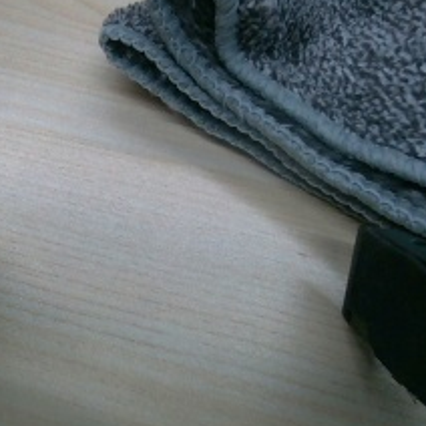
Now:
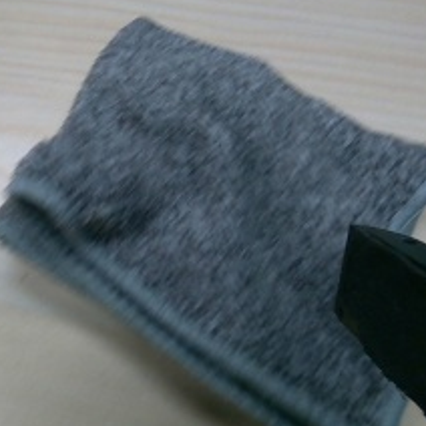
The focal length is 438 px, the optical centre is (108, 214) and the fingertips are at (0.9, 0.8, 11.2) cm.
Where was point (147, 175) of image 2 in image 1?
out of view
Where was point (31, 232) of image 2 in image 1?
[160, 31]
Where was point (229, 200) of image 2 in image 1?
out of view
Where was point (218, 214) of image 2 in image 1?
[417, 19]
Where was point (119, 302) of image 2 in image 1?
[279, 128]
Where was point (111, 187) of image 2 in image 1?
out of view
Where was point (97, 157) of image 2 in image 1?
out of view
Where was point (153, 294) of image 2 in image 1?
[325, 119]
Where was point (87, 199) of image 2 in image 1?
out of view
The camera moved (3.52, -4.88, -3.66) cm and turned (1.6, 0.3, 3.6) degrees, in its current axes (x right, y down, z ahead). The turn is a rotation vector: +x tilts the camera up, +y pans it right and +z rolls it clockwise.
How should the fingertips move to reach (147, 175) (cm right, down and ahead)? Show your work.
Match in image 1: out of view, so can't triangulate
Depth ≈ 15.4 cm
Right of the camera = (x − centre x) × depth / focal length = (147 − 108) × 15.4 / 438 = 1.4 cm
Down from the camera = (y − centre y) × depth / focal length = (175 − 214) × 15.4 / 438 = -1.4 cm
Offset = (right, down, depth) − fingertips = (1.4, -1.4, 15.4) − (0.9, 0.8, 11.2) = (0.5, -2.2, 4.2) cm
Between the fingers? no
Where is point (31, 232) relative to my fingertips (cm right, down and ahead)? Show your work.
Match in image 1: (160, 31)
Lens distortion: small
With the camera's turn undone = (160, 31) rotated by (-1.6, -0.3, -3.6) degrees = (146, 43)
Shift in y = 43 − 232 = -189 px
Pixels from centre = 43 − 214 = -171 px
Depth = (focal length × move down − pixels from centre × move ahead) / shift = (438 × (-4.88) − (-171) × (-3.66)) / (-189) = (-2137.44 − 625.86) / (-189) = -2763.3 / (-189) = 14.6 cm
Right of the camera = (x − centre x) × depth / focal length = (31 − 108) × 14.6 / 438 = -2.6 cm
Down from the camera = (y − centre y) × depth / focal length = (232 − 214) × 14.6 / 438 = 0.6 cm
Offset = (right, down, depth) − fingertips = (-2.6, 0.6, 14.6) − (0.9, 0.8, 11.2) = (-3.5, -0.2, 3.4) cm
Between the fingers? no
